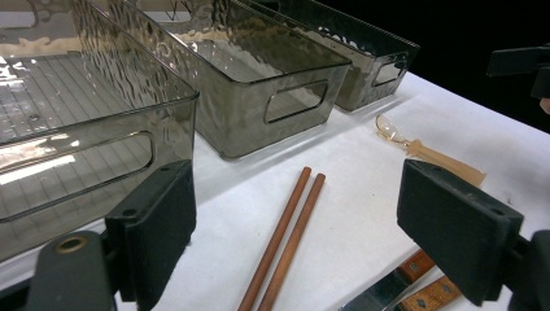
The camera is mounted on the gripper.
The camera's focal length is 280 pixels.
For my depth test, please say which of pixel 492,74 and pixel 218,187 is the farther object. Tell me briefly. The farther one is pixel 492,74.
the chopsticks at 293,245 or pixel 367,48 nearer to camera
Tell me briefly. Pretty sure it's the chopsticks at 293,245.
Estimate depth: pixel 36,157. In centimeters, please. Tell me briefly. About 12.9 cm.
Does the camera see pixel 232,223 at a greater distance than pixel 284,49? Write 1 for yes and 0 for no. 0
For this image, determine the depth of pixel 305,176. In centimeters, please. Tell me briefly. It's about 24.8 cm away.
